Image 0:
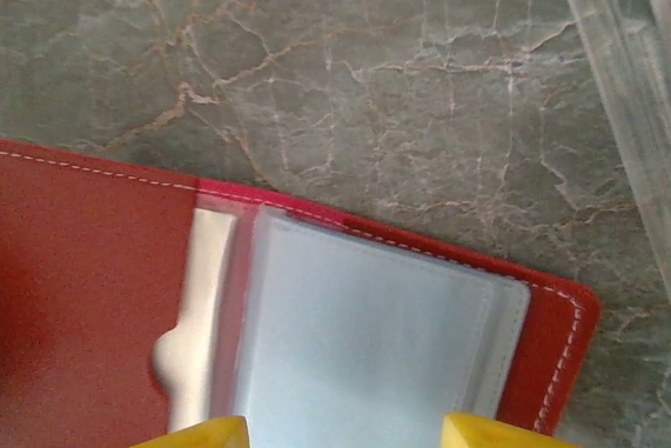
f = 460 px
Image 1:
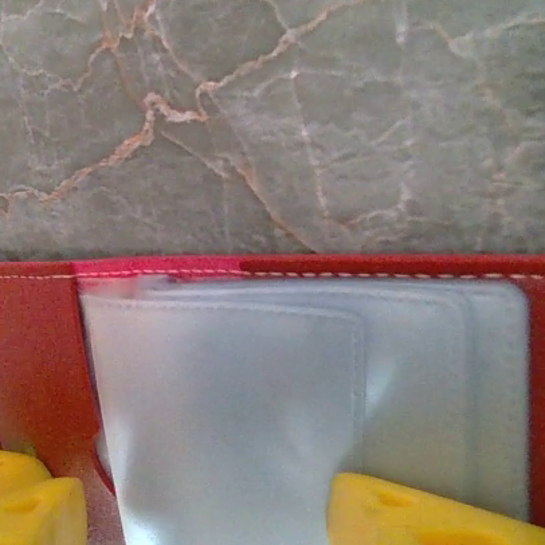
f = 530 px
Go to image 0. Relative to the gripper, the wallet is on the left.
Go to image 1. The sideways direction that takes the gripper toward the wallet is right.
